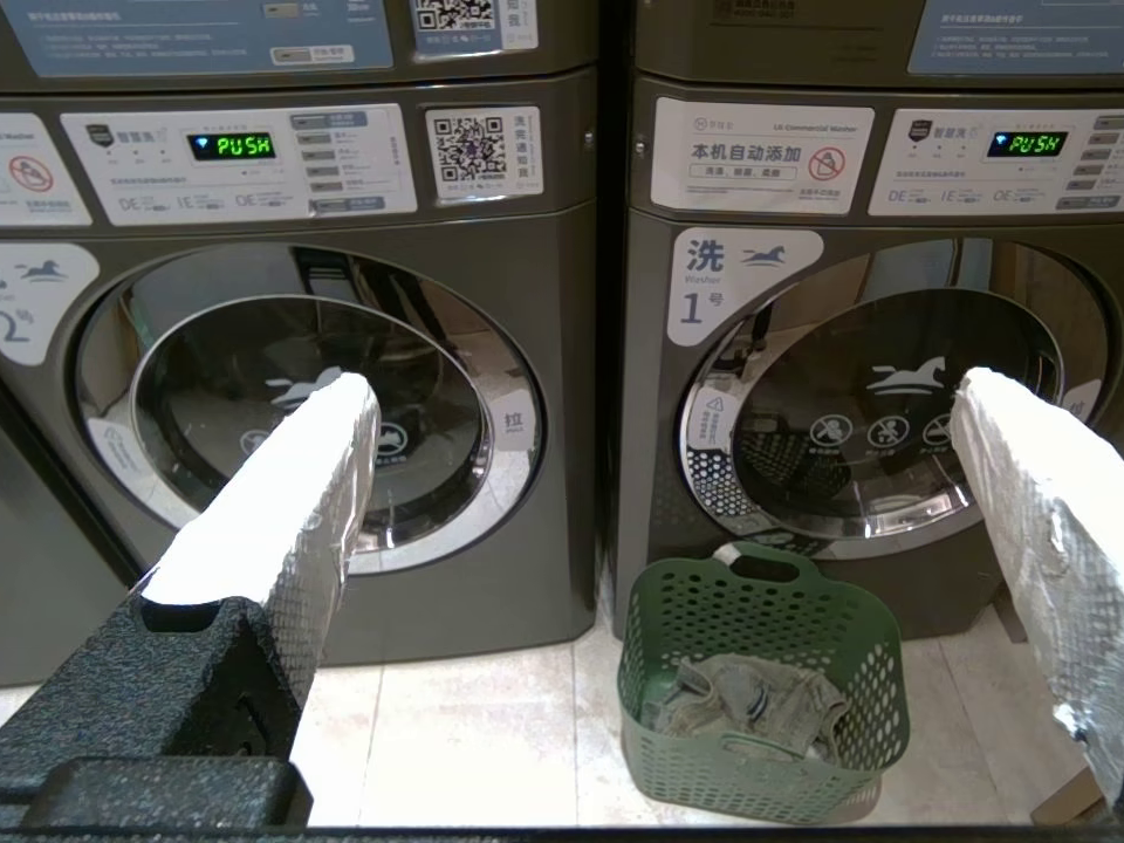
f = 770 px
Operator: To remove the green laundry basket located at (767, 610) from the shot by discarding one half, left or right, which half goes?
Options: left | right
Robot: right
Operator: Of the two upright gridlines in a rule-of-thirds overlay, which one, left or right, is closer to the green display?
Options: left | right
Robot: left
